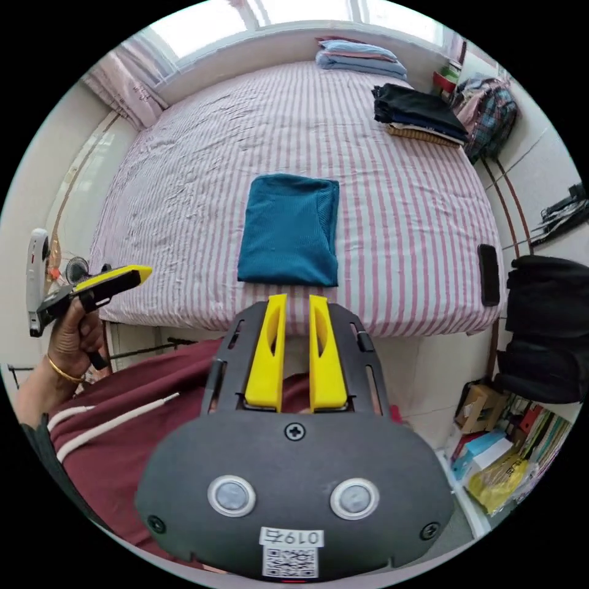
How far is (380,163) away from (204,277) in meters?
0.89

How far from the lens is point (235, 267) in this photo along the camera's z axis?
635 millimetres

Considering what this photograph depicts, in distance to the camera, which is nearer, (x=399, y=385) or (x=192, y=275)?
(x=192, y=275)

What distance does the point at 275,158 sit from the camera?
64.0 cm

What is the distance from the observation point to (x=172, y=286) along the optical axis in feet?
2.32

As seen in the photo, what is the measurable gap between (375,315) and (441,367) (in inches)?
44.20

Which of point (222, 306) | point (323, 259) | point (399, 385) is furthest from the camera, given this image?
point (399, 385)

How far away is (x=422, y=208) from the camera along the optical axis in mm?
499

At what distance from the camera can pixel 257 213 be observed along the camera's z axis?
58.6 centimetres

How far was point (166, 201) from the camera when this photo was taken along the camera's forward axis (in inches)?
30.25

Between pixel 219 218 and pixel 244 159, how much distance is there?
353mm

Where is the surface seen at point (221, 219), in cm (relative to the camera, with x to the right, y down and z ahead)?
(-33.5, -34.6, 66.9)

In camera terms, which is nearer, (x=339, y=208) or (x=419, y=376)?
(x=339, y=208)

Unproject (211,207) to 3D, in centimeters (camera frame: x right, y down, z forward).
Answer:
(-40.6, -43.2, 68.8)

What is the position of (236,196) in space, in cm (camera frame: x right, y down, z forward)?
(-27.0, -45.5, 65.9)

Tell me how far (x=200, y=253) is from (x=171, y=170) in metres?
0.81

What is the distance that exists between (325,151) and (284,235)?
1.548 ft

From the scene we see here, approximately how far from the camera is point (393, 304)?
520 millimetres

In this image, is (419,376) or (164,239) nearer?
(164,239)

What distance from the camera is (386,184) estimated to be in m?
0.54

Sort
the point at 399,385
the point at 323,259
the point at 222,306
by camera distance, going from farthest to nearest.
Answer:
the point at 399,385
the point at 222,306
the point at 323,259

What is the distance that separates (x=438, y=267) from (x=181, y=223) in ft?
3.81

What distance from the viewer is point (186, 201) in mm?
734
